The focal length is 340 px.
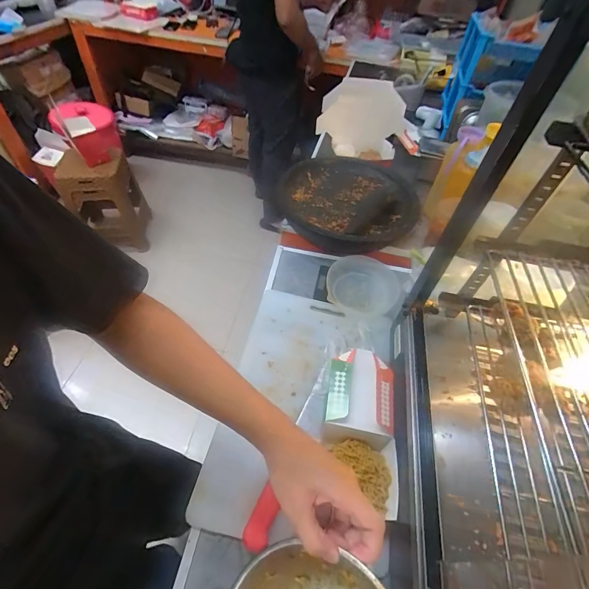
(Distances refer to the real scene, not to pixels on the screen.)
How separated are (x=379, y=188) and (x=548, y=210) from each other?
0.39m

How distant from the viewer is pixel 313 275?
0.79m

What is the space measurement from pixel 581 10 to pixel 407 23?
1.78m

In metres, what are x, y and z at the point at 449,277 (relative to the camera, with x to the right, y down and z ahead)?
(0.291, -0.031, 0.630)

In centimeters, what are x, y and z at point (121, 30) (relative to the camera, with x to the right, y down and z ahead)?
(-90.5, -137.8, 175.7)

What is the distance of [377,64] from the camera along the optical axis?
154.4cm

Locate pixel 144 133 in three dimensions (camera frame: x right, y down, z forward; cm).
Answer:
(-99.5, -106.9, 223.5)

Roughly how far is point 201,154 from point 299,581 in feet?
7.98

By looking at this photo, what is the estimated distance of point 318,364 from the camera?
631 millimetres

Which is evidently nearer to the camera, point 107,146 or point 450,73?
point 450,73

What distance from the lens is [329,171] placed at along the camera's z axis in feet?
3.20

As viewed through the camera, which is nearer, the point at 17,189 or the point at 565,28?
the point at 17,189

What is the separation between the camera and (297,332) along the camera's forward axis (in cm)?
67.7

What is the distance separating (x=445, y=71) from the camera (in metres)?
1.46

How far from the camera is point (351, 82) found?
42.19 inches

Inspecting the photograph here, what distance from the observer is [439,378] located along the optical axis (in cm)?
52.1

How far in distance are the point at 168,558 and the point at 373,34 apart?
2417 millimetres

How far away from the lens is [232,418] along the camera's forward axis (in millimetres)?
360

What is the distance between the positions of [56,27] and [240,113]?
1.01 m

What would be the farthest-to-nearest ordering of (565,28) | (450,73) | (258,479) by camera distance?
(450,73), (258,479), (565,28)

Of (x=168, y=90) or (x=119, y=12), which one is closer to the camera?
(x=119, y=12)

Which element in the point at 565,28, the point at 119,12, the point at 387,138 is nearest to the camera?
the point at 565,28

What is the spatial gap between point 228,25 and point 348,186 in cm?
143.7
